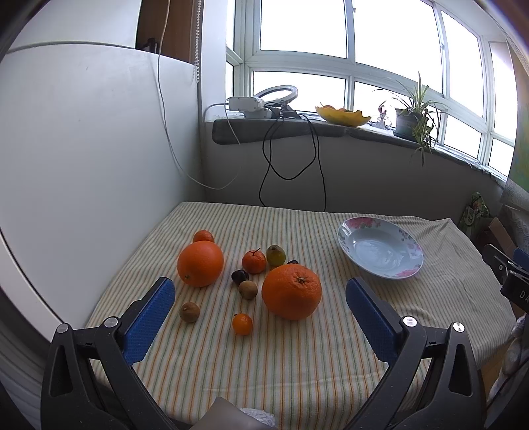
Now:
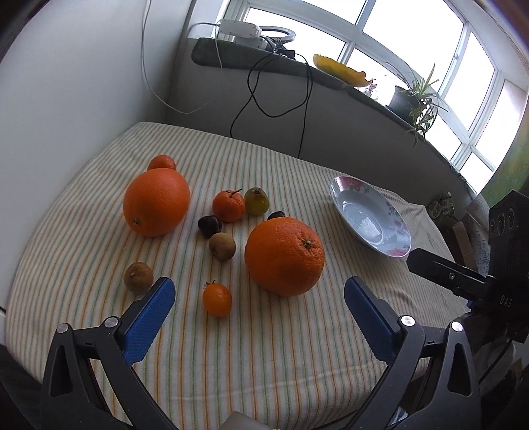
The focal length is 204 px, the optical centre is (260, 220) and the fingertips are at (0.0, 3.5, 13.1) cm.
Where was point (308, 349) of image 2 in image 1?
[312, 359]
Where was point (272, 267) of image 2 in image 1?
[276, 299]
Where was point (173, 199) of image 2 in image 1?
[210, 261]
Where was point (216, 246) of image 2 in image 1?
[242, 289]
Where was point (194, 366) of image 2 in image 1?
[223, 368]
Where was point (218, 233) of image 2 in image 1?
[245, 280]
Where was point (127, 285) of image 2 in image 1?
[181, 317]
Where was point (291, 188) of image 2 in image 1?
[307, 239]
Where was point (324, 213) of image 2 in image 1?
[336, 254]
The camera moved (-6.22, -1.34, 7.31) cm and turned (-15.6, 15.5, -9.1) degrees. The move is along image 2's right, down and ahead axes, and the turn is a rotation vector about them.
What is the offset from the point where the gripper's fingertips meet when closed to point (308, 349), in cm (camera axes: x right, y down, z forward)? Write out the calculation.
Same point in image 1: (312, 359)
Lens distortion: large, but it mostly cancels out here
Without the rotation = (312, 359) rotated by (15.6, -15.5, 9.1) degrees = (237, 289)
Shift in x = 237 - 308 = -71 px
Pixels from centre = 237 - 260 = -23 px
Depth = (focal length * move right - pixels from centre * move ahead) / shift = (204 * (-6.22) - (-23) * 7.31) / (-71) = (-1268.88 - (-168.13)) / (-71) = -1100.75 / (-71) = 15.5 cm
Right of the camera: about 4.3 cm
Down from the camera: about 11.7 cm
From the fingertips = (right, down, depth) - fingertips = (4.3, 11.7, 15.5) - (0.0, 3.5, 13.1) = (4.3, 8.2, 2.4) cm
Between the fingers? no
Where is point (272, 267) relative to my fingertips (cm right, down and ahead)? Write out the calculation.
Same point in image 1: (276, 299)
Lens distortion: small
Without the rotation = (276, 299) rotated by (15.6, -15.5, 9.1) degrees = (213, 238)
Shift in x = 213 - 272 = -59 px
Pixels from centre = 213 - 260 = -47 px
Depth = (focal length * move right - pixels from centre * move ahead) / shift = (204 * (-6.22) - (-47) * 7.31) / (-59) = (-1268.88 - (-343.57)) / (-59) = -925.31 / (-59) = 15.7 cm
Right of the camera = (x - centre x) * depth / focal length = (272 - 260) * 15.7 / 204 = 0.9 cm
Down from the camera = (y - centre y) * depth / focal length = (267 - 220) * 15.7 / 204 = 3.6 cm
From the fingertips = (right, down, depth) - fingertips = (0.9, 3.6, 15.7) - (0.0, 3.5, 13.1) = (0.9, 0.1, 2.6) cm
Between the fingers? no
